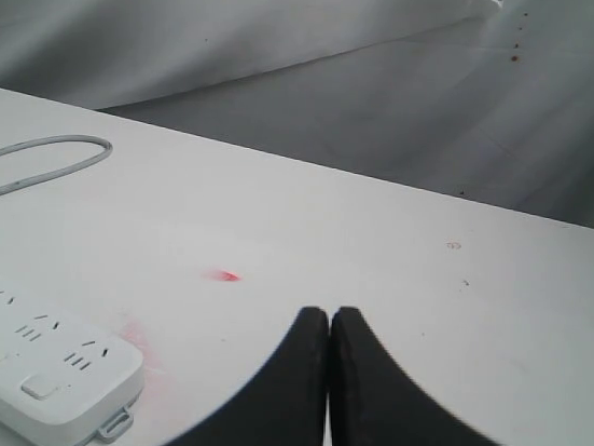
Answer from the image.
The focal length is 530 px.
> If you stood behind the camera looking the way it points, which hand would be on the side of the power strip: right or left?
Options: left | right
left
> If the robot kept only the right half of the image, would the switch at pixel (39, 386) still be visible?
Options: yes | no
no
> If you push the power strip toward the centre of the photo, on which side of it are you, left or right?
Options: left | right
left
